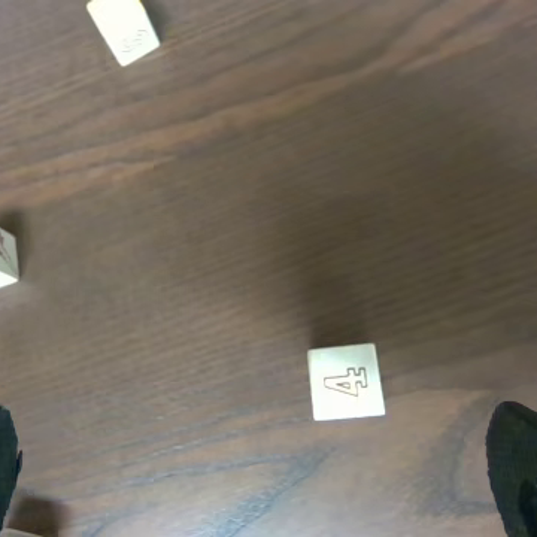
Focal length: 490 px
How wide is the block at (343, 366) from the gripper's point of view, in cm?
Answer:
Best guess: 2.9 cm.
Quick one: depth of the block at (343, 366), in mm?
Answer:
Close to 208 mm.
